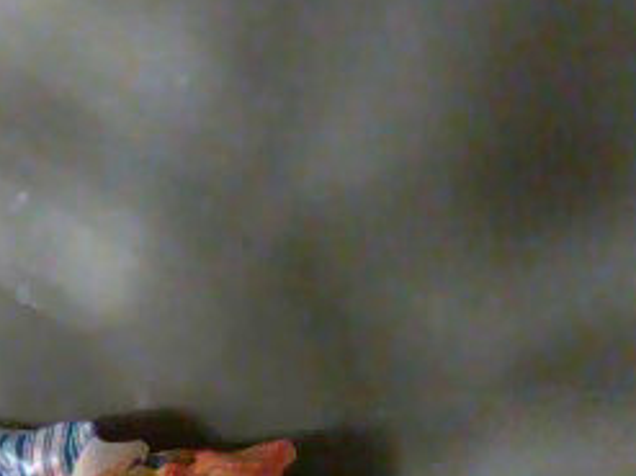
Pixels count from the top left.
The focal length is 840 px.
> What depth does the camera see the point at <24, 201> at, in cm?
About 8.9 centimeters.
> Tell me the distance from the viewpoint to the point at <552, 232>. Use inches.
Maybe 3.6 inches.
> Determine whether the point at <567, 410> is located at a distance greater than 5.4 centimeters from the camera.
Yes.
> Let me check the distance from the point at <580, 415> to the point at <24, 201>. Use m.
Roughly 0.065 meters in a straight line.
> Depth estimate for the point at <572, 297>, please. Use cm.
Approximately 9.4 centimeters.
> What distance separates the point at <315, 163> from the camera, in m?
About 0.088 meters from the camera.
